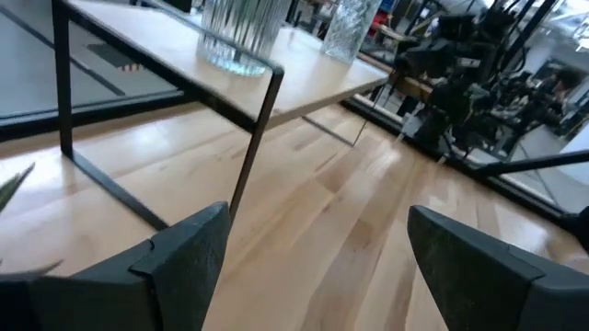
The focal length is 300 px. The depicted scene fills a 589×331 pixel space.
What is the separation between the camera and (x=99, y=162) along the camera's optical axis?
31.9 centimetres

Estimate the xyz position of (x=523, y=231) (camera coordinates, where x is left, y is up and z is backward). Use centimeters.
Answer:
(-43.1, -12.1, -56.0)

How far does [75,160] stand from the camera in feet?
1.015

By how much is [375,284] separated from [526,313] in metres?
0.282

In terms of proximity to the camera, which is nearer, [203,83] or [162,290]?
[162,290]

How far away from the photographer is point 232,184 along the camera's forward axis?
0.369m

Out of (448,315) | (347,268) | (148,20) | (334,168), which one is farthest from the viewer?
(334,168)

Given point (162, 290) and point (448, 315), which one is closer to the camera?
point (162, 290)

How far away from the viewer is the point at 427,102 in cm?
71.4

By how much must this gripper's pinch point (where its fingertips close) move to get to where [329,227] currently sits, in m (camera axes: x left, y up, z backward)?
(-0.031, -0.055, -0.261)

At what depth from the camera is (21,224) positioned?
236mm

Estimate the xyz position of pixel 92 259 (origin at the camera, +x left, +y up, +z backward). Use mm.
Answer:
(162, -73, -235)

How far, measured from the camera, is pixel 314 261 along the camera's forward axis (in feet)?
1.040

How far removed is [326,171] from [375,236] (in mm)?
134

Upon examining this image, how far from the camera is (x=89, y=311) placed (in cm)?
4.3

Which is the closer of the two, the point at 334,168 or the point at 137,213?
the point at 137,213

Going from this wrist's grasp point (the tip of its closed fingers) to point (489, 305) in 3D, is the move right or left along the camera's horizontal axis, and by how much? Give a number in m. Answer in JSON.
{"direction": "right", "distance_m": 0.035}

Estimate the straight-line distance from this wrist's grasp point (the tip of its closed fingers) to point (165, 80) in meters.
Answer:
0.165

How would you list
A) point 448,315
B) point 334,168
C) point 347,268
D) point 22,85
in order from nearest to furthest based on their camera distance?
point 448,315
point 347,268
point 334,168
point 22,85

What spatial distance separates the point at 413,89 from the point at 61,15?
65.17 inches

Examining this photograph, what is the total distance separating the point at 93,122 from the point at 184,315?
0.377 m

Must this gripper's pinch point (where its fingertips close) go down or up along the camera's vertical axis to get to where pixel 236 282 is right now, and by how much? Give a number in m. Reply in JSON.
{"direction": "down", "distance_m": 0.083}

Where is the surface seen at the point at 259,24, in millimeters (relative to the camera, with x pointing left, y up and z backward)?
(28, 110, -227)

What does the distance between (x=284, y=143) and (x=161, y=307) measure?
44.6 centimetres

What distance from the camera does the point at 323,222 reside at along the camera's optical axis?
37.3 cm

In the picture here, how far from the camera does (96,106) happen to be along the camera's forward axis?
1.190ft

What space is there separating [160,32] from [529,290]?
11.75 inches
